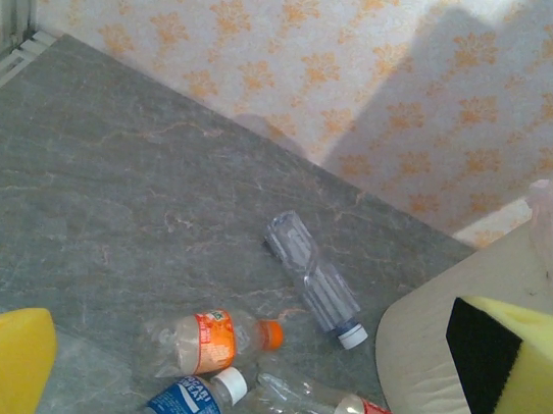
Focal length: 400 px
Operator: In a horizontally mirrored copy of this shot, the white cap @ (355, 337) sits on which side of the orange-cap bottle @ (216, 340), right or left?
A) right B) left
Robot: B
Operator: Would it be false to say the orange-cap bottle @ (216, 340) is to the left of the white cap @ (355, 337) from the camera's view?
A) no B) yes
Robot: A
